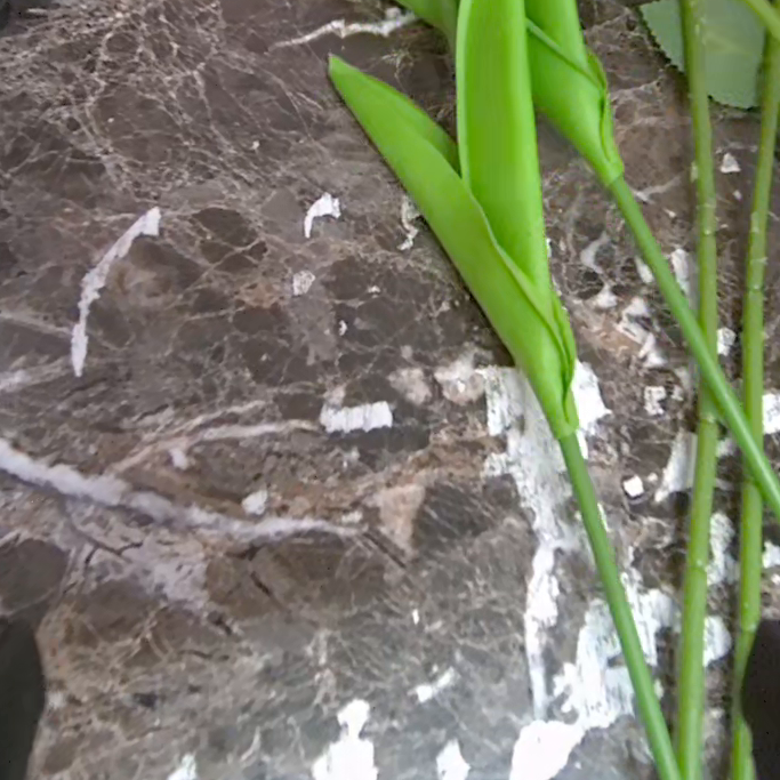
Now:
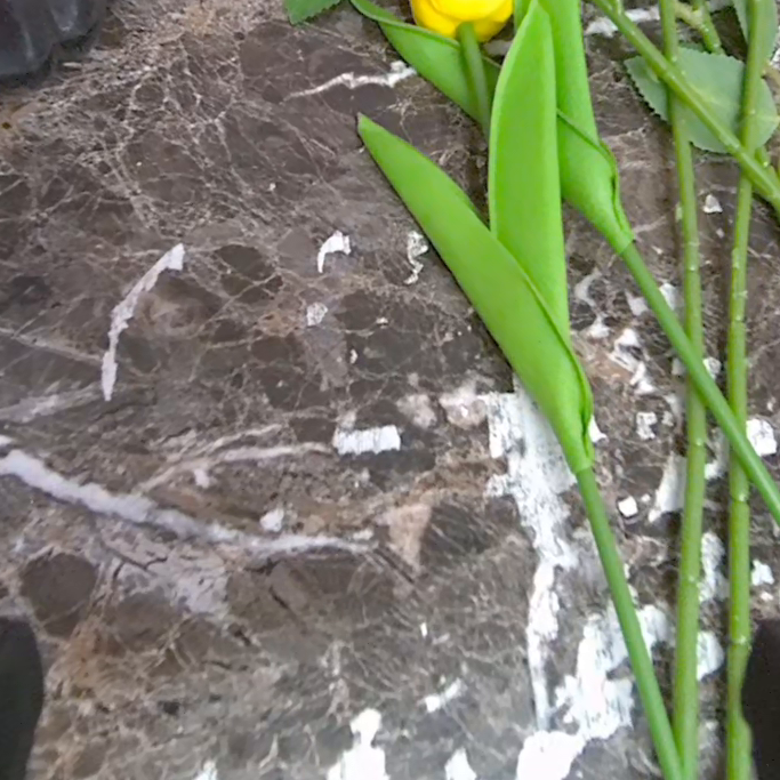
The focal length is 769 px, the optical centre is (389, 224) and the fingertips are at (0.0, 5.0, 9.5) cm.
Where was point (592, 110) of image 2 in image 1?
[583, 40]
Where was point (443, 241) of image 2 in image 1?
[419, 195]
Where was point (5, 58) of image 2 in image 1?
out of view
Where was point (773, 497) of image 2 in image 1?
[774, 482]
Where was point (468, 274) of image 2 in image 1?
[444, 231]
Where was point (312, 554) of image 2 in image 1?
[297, 538]
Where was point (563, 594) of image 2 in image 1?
[563, 578]
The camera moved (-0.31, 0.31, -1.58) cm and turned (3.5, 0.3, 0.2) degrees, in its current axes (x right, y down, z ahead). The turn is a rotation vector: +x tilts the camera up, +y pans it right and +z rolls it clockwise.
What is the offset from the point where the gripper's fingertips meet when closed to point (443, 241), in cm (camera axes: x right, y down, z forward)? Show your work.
Same point in image 1: (419, 195)
Lens distortion: small, but non-square pixels can throw off triangulation
Estimated depth ≈ 22.1 cm
Right of the camera = (x - centre x) × depth / focal length = (443 - 389) × 22.1 / 769 = 1.6 cm
Down from the camera = (y - centre y) × depth / focal length = (241 - 224) × 22.1 / 769 = 0.5 cm
From the fingertips = (right, down, depth) - fingertips = (1.6, 0.5, 22.1) - (0.0, 5.0, 9.5) = (1.6, -4.5, 12.6) cm
Between the fingers? no
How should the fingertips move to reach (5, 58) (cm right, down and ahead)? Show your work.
Same point in image 1: out of view, so can't triangulate
Estimated depth ≈ 18.7 cm
Right of the camera ≈ -9.3 cm
Down from the camera ≈ -3.8 cm
From the fingertips = (right, down, depth) - fingertips = (-9.3, -3.8, 18.7) - (0.0, 5.0, 9.5) = (-9.3, -8.8, 9.2) cm
Between the fingers? no
